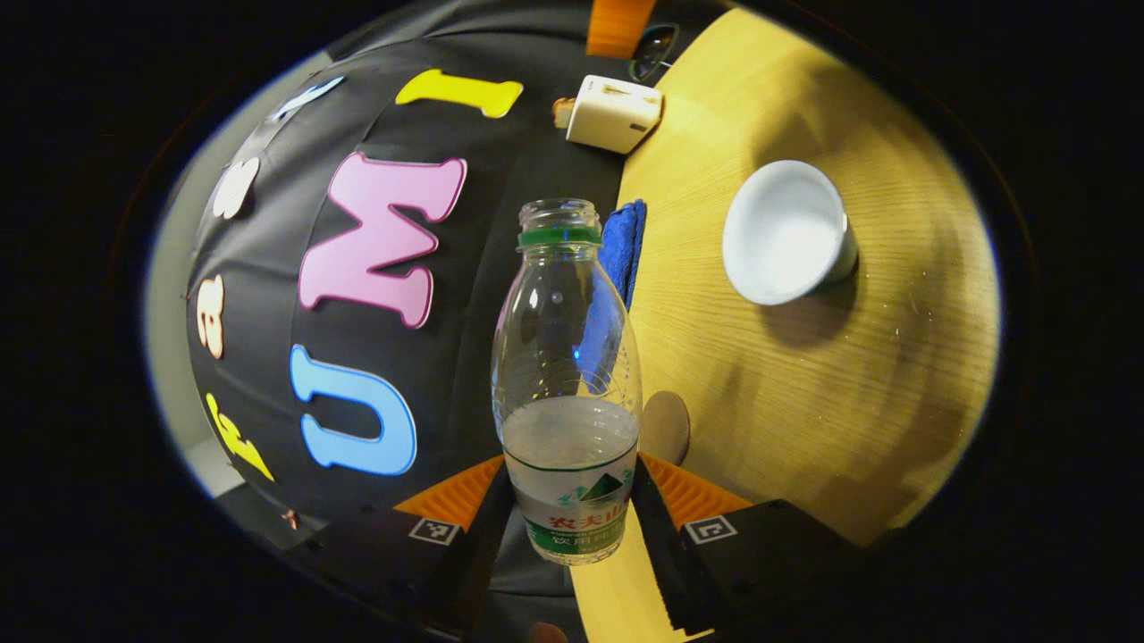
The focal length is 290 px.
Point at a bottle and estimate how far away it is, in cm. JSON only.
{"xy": [566, 360], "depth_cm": 9.2}
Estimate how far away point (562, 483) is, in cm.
9.3
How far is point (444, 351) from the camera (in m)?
0.488
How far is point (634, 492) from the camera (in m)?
0.114
